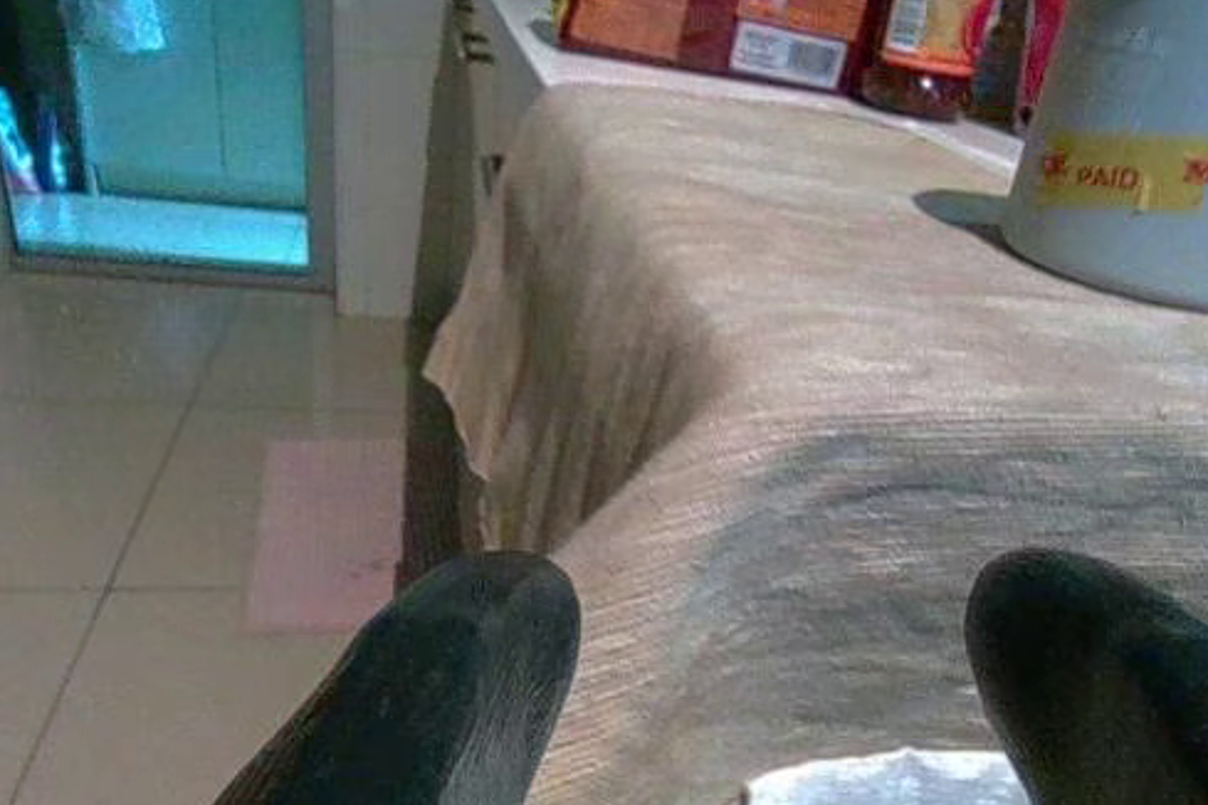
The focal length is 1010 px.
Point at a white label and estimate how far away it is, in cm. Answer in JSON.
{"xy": [769, 50], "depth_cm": 60.0}
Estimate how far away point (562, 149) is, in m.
0.366
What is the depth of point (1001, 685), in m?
0.099
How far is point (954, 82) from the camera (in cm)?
59.0
